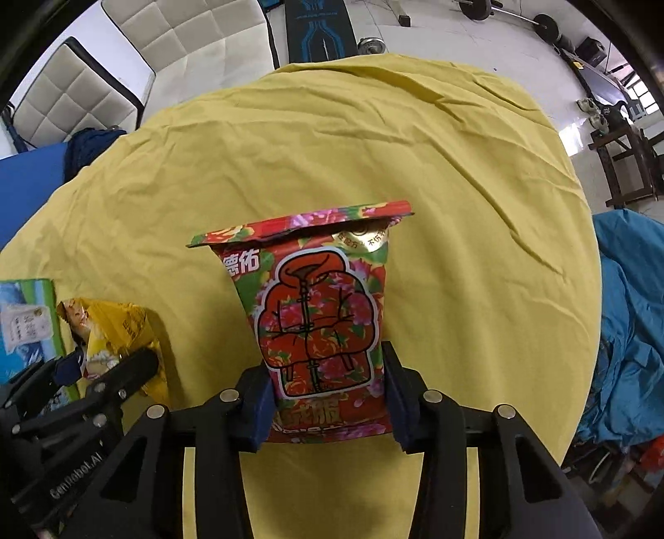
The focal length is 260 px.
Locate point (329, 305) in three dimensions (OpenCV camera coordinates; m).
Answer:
(0.000, 0.010, 0.096)

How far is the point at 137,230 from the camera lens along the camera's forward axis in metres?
0.131

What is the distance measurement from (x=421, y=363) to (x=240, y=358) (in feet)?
0.317

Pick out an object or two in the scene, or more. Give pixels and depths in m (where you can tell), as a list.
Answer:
- blue cloth (631,315)
- red flowered snack bag (320,315): 0.096 m
- yellow bag (116,332): 0.107 m

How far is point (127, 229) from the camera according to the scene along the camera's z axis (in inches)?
5.18

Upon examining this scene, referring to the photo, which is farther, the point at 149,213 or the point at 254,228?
the point at 149,213

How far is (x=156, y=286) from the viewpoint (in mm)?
130

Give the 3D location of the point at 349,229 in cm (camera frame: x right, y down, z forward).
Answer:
(0.8, -1.9, 9.5)

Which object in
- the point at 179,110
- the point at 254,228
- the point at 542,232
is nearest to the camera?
the point at 254,228

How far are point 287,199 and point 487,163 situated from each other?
0.408ft

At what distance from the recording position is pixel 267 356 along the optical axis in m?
0.097

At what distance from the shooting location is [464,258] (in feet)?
0.400

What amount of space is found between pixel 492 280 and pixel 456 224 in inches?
1.47

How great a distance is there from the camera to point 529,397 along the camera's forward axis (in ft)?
0.378

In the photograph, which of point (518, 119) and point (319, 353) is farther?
point (518, 119)

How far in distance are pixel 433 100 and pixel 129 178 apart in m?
0.222

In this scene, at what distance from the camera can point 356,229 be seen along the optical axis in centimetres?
9.5

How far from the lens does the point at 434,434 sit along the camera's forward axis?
62 mm
